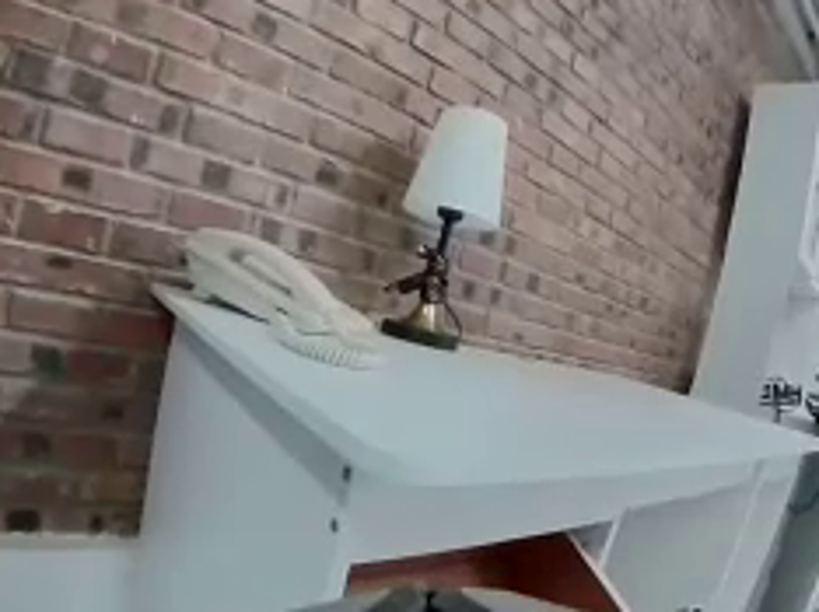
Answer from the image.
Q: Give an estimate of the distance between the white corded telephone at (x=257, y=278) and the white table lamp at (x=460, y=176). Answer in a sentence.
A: The white corded telephone at (x=257, y=278) and the white table lamp at (x=460, y=176) sit about 36.3 cm from each other.
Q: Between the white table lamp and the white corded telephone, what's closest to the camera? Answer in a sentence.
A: Comparing the white table lamp with the white corded telephone, the nearer to the camera is the white corded telephone.
